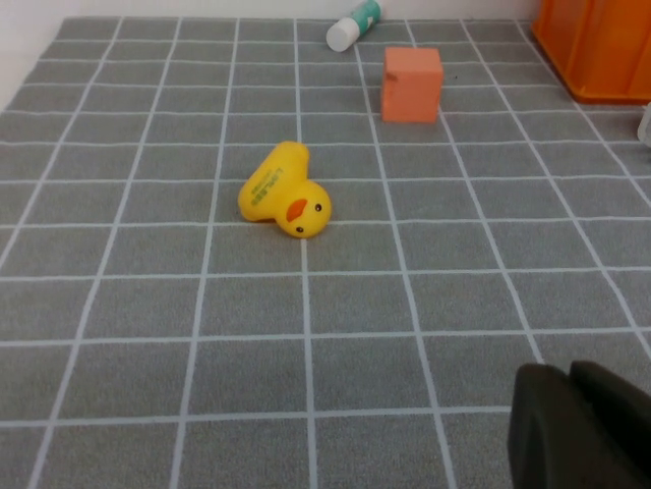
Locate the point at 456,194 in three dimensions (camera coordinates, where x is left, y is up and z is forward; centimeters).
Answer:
(-7.7, 3.7, 35.4)

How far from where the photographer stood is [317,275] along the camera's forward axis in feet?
0.990

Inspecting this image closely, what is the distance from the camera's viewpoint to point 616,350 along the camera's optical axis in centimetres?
26.9

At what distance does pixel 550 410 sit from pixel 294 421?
161 millimetres

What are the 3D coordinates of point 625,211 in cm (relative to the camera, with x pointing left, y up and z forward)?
(-16.7, 2.6, 34.4)

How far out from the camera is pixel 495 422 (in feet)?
0.792

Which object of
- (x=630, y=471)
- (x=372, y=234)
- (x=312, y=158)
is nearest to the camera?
(x=630, y=471)

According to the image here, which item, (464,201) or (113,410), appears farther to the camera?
(464,201)

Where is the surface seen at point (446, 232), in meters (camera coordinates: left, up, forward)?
(-0.066, 0.014, 0.327)

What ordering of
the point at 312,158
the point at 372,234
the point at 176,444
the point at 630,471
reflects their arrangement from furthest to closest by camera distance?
1. the point at 312,158
2. the point at 372,234
3. the point at 176,444
4. the point at 630,471

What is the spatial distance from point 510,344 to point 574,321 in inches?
1.38

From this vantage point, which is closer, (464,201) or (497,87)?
(464,201)

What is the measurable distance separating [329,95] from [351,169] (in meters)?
0.096

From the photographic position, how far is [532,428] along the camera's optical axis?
0.098 m

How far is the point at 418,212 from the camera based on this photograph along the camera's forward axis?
1.115ft

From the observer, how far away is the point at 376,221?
0.333 meters

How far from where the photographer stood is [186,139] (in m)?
0.393

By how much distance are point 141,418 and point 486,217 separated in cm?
20.5

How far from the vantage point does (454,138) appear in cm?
40.0

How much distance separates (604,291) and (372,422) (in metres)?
0.136

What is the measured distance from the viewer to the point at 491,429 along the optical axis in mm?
239

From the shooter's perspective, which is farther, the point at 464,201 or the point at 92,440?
the point at 464,201

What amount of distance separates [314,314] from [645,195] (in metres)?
0.211
